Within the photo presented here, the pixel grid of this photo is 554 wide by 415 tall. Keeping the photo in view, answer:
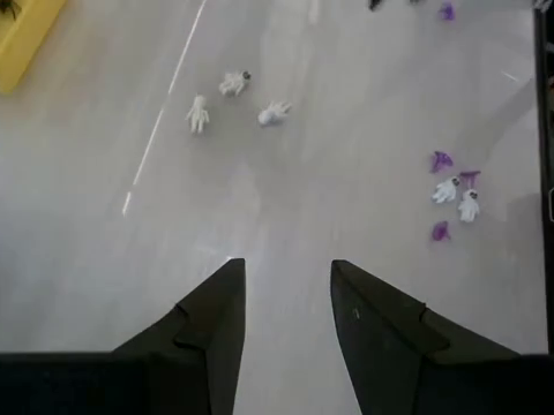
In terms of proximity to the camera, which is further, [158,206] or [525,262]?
[525,262]

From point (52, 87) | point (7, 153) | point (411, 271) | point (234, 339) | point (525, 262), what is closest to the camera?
point (234, 339)

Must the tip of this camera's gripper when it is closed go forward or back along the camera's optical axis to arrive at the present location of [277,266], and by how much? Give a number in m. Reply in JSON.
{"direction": "forward", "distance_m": 0.214}

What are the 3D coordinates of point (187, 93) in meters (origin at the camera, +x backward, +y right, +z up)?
(-0.341, -0.083, 0.105)

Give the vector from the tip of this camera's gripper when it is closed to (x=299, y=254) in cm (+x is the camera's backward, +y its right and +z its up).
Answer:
(-22.4, 1.5, -2.1)

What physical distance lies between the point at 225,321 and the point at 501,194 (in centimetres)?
44.6

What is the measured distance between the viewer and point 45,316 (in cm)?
25.9

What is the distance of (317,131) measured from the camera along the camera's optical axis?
14.75 inches

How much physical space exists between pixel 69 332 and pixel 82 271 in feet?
0.146

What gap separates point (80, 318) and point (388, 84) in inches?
14.90

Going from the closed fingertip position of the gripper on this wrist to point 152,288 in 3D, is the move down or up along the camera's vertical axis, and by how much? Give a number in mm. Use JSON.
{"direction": "down", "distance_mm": 44}

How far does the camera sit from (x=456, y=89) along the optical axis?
1.489 feet

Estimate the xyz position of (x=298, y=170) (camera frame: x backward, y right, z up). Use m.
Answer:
(-0.356, 0.019, 0.035)

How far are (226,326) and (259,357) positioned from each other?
0.248m

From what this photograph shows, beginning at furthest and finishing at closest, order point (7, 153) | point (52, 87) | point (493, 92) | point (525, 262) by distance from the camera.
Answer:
point (493, 92) > point (525, 262) > point (52, 87) > point (7, 153)

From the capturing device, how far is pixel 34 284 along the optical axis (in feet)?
0.860

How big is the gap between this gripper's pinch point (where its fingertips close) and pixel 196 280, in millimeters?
206

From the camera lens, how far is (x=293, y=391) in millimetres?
301

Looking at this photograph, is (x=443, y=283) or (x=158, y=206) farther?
(x=443, y=283)

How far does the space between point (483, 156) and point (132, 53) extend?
389 mm

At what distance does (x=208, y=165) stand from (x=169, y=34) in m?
0.137

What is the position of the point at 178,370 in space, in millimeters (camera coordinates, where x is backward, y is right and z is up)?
(-43, -12, -19)

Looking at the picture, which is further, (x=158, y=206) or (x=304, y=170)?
(x=304, y=170)

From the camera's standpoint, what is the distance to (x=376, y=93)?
0.412 metres

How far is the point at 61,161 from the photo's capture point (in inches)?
11.44

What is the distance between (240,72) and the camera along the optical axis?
1.198ft

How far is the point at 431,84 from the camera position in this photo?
44.2cm
